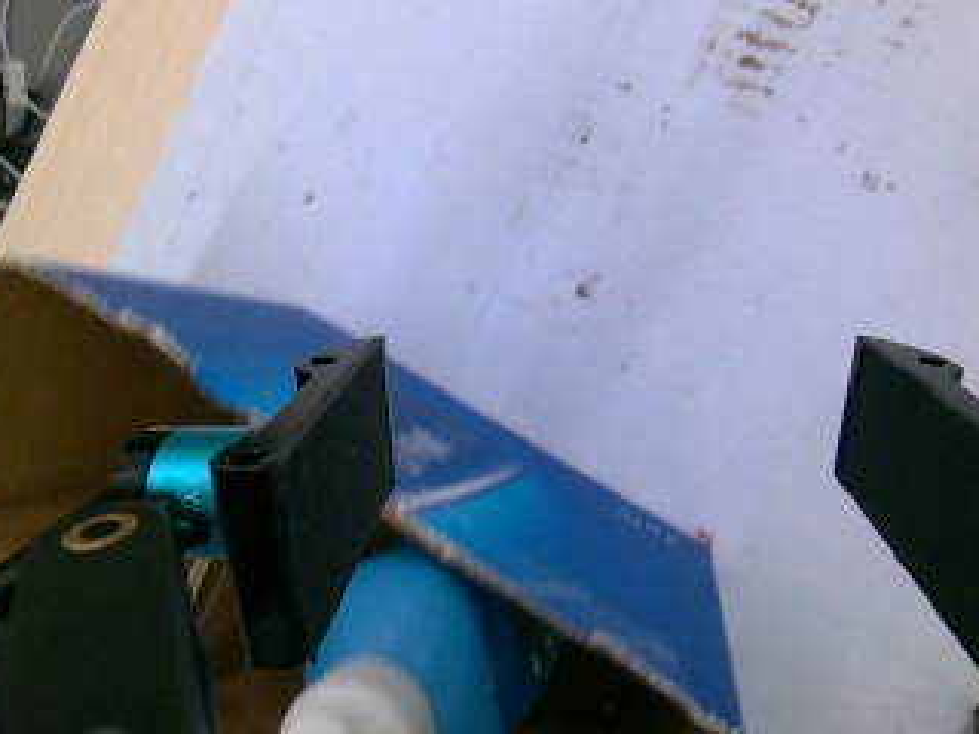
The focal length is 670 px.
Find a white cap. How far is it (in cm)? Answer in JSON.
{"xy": [368, 698], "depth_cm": 14.0}
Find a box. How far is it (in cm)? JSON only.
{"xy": [90, 356], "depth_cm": 24.2}
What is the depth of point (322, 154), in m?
0.349
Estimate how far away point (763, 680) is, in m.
0.320
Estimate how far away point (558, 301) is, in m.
0.331
